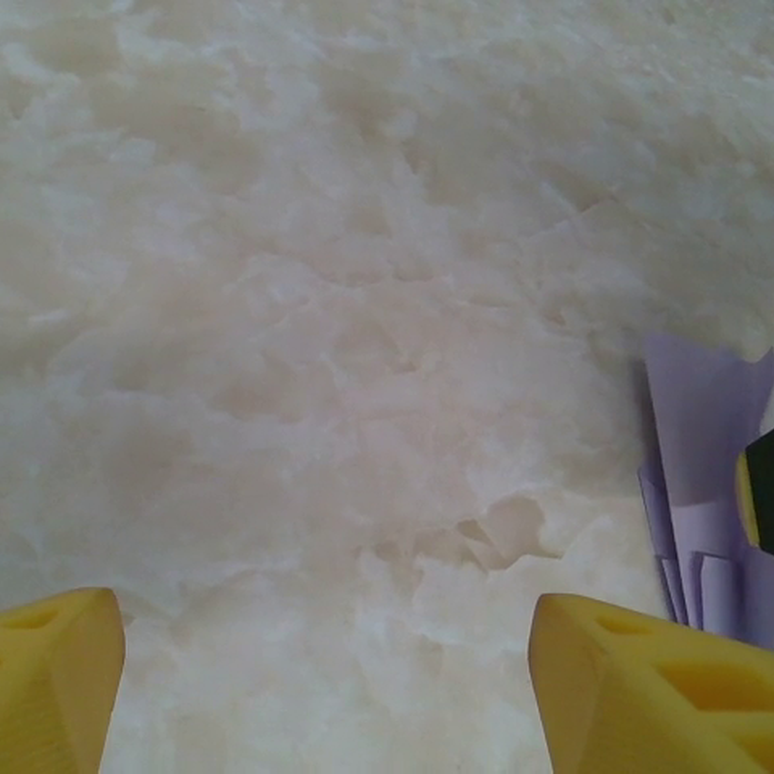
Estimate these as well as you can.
- left or right of the gripper, the paper plane seen at (711, 428)? Reply in plain English.
- I'd say right.
- Forward distance along the gripper's pointing direction, fingertips to the paper plane seen at (711, 428)? Reply in plain English.
- Around 7.3 in forward.
